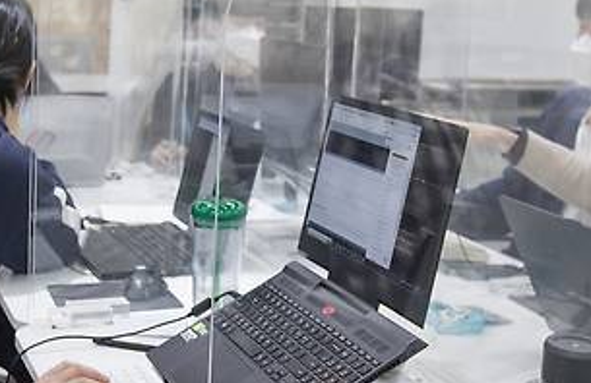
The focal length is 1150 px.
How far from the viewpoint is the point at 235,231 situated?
6.72 ft

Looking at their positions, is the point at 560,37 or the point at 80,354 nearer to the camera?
the point at 80,354

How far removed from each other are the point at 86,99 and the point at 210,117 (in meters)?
0.56

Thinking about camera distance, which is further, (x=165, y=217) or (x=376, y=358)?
(x=165, y=217)

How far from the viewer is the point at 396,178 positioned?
1.63m

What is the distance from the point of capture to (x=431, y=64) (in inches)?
146

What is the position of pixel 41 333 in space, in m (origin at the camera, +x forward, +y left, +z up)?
(1.99, 0.44, -0.25)

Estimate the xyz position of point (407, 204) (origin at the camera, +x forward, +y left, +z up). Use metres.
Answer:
(1.59, -0.15, -0.02)

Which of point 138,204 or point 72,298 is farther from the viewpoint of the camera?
point 138,204

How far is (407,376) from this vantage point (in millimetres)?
1803

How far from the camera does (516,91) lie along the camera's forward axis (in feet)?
13.1

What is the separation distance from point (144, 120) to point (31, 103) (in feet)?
2.11

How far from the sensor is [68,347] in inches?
75.3

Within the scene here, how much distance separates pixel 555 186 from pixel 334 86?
2.96 ft

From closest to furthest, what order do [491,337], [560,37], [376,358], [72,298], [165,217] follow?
[376,358]
[491,337]
[72,298]
[165,217]
[560,37]

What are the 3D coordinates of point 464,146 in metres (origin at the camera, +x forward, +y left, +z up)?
(1.53, -0.22, 0.06)

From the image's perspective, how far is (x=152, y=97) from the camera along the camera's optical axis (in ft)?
10.5

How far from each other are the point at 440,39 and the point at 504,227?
1786mm

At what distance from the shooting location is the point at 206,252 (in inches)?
85.0

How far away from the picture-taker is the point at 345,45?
292 cm

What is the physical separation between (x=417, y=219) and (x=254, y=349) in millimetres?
291

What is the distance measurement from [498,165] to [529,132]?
15cm

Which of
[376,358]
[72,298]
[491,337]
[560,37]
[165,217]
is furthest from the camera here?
[560,37]
